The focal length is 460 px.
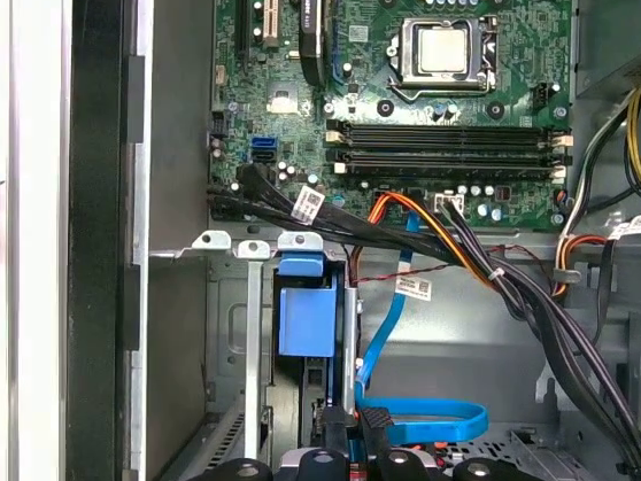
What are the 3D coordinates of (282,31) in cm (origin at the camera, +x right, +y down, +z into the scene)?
(-2.7, -14.5, 31.9)

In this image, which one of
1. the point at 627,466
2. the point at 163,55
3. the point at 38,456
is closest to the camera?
the point at 627,466

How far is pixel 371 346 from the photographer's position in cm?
27.6

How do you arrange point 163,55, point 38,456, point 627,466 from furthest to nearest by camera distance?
point 38,456 → point 163,55 → point 627,466

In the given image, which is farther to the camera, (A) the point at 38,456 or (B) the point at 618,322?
(A) the point at 38,456

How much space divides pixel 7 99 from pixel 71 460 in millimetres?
304

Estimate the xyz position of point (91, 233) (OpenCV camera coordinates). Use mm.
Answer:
(-82, -2, 162)

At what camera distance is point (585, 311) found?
0.856 ft

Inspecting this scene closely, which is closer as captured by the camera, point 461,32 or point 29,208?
point 461,32

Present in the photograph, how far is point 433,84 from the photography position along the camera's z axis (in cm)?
31.1

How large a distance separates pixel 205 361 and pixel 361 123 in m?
0.201

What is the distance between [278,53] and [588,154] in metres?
0.222

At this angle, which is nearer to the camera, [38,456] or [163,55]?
[163,55]

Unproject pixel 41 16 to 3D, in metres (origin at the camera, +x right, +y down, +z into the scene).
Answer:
(-0.212, -0.170, 0.349)

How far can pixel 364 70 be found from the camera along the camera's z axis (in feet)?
1.040

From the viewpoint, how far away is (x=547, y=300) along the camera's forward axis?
24.6cm

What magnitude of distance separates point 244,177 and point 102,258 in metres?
0.128

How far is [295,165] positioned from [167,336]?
0.142 meters

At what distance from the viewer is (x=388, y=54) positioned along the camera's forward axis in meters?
0.314

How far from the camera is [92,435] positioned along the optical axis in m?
0.161

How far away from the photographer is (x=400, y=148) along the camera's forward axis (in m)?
0.307

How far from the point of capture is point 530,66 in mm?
312

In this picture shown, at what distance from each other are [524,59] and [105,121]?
275 mm
